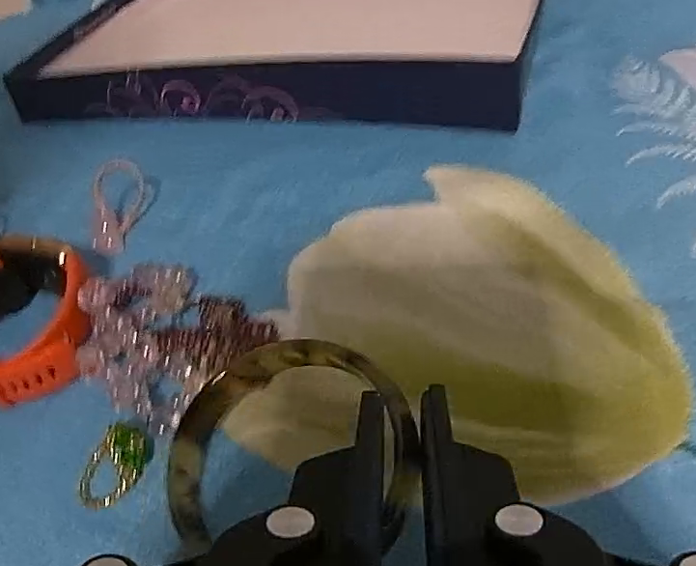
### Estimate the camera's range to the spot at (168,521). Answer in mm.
136 millimeters.

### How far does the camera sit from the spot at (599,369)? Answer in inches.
5.5 inches.

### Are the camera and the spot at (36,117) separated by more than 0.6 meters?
No.

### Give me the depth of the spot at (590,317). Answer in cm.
15.1 centimeters.

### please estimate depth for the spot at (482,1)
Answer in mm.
312 millimeters.

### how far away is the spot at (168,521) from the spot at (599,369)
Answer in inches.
4.5 inches.

